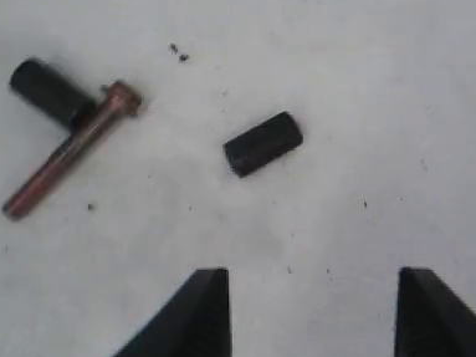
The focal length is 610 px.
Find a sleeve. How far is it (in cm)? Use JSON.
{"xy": [50, 90], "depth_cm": 26.6}
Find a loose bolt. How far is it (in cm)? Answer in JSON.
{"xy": [70, 153], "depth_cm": 26.3}
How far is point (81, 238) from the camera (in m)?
0.262
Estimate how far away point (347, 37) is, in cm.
30.6
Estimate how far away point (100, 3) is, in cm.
29.2
